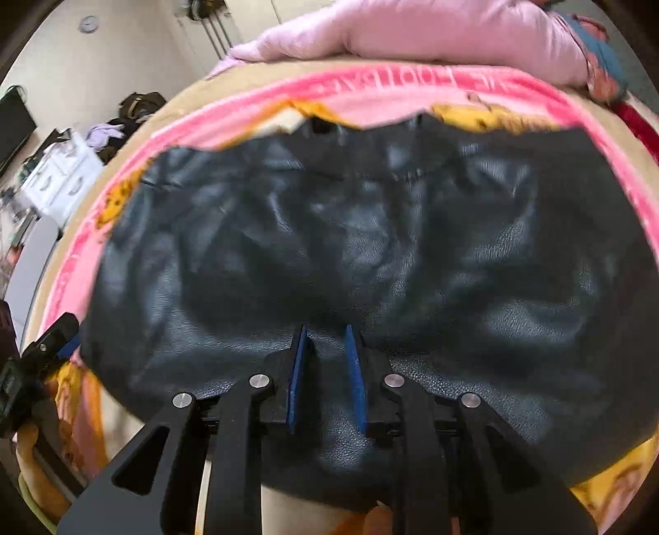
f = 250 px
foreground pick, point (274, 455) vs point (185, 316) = Point (274, 455).
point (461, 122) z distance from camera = 223 millimeters.
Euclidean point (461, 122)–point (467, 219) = 197 millimeters.
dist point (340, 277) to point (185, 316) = 94 millimeters.
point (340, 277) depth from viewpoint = 122 millimeters.
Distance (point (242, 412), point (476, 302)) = 100 millimeters.
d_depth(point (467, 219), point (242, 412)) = 54 millimeters.
